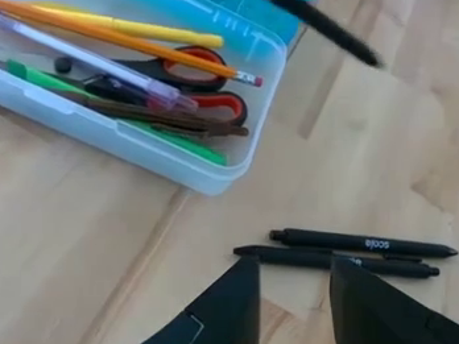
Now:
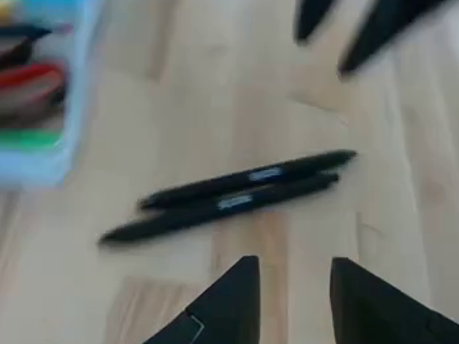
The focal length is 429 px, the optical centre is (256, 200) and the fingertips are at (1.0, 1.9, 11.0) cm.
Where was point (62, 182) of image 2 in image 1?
[221, 196]
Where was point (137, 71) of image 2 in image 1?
[293, 127]
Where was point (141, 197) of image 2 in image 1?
[274, 229]
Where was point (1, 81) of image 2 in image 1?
[197, 100]
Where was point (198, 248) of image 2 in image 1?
[308, 288]
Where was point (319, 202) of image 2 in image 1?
[416, 286]
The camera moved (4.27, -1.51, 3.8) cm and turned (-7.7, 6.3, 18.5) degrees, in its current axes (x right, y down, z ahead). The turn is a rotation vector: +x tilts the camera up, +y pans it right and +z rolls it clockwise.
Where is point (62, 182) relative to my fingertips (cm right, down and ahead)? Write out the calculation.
In image 1: (221, 196)
Lens distortion: small
With the camera's turn undone = (221, 196) rotated by (7.7, -6.3, -18.5) degrees = (164, 158)
Parallax in x = 164 − 62 = 102 px
Pixels from centre = 164 − 256 = -92 px
Depth = (focal length × move right − pixels from centre × move ahead) ÷ parallax = (429 × 4.27 − (-92) × 3.8) ÷ 102 = (1831.83 − (-349.6)) ÷ 102 = 2181.43 ÷ 102 = 21.4 cm
Right of the camera = (x − centre x) × depth ÷ focal length = (62 − 256) × 21.4 ÷ 429 = -9.7 cm
Down from the camera = (y − centre y) × depth ÷ focal length = (182 − 200) × 21.4 ÷ 429 = -0.9 cm
Offset = (right, down, depth) − fingertips = (-9.7, -0.9, 21.4) − (1.0, 1.9, 11.0) = (-10.7, -2.8, 10.4) cm
Between the fingers? no
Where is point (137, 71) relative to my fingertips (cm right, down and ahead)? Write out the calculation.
In image 1: (293, 127)
Lens distortion: small
With the camera's turn undone = (293, 127) rotated by (7.7, -6.3, -18.5) degrees = (212, 66)
Parallax in x = 212 − 137 = 75 px
Pixels from centre = 212 − 256 = -44 px
Depth = (focal length × move right − pixels from centre × move ahead) ÷ parallax = (429 × 4.27 − (-44) × 3.8) ÷ 75 = (1831.83 − (-167.2)) ÷ 75 = 1999.03 ÷ 75 = 26.7 cm
Right of the camera = (x − centre x) × depth ÷ focal length = (137 − 256) × 26.7 ÷ 429 = -7.4 cm
Down from the camera = (y − centre y) × depth ÷ focal length = (71 − 200) × 26.7 ÷ 429 = -8.0 cm
Offset = (right, down, depth) − fingertips = (-7.4, -8.0, 26.7) − (1.0, 1.9, 11.0) = (-8.4, -9.9, 15.7) cm
Between the fingers? no
